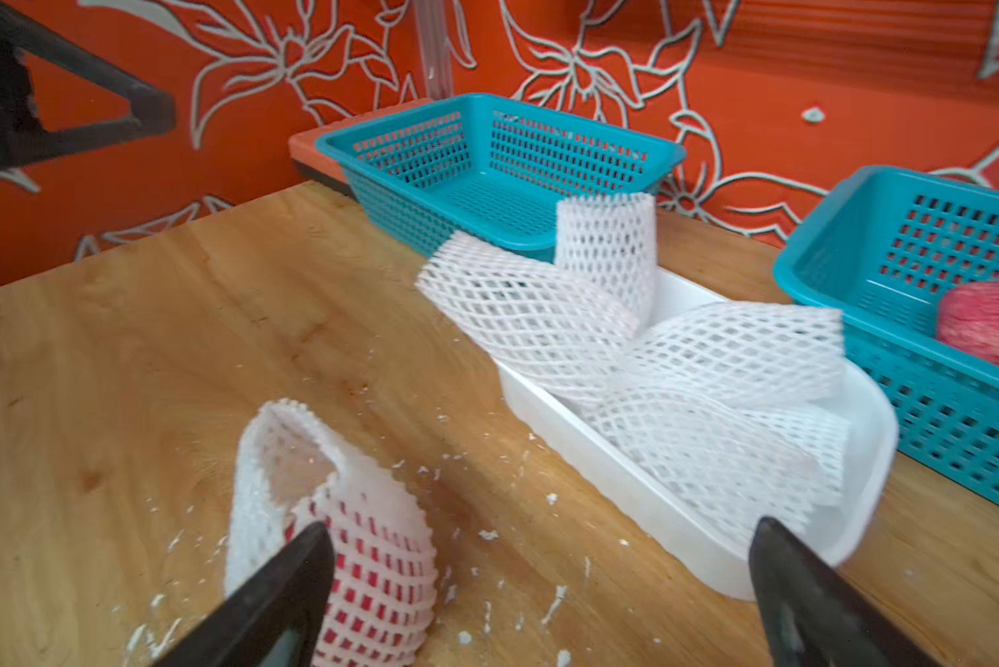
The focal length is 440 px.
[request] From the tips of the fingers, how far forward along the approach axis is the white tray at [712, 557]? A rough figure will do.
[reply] The along-axis distance from the fingertips to the white tray at [712, 557] works out to 3 inches.
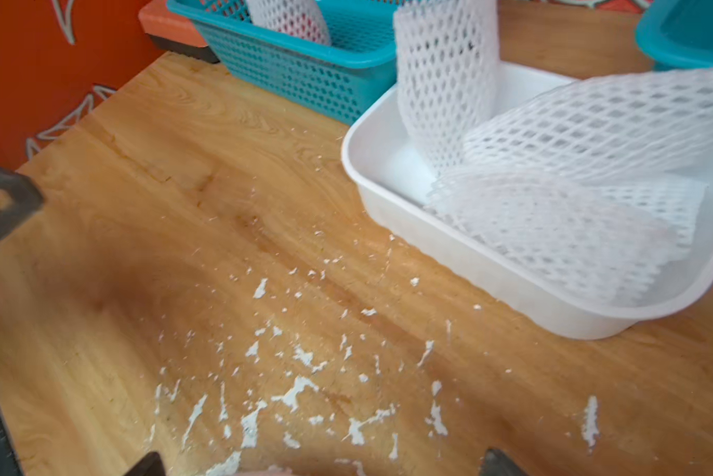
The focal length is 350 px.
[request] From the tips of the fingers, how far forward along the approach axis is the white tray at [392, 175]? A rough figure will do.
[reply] The along-axis distance from the fingertips to the white tray at [392, 175] works out to 11 inches.
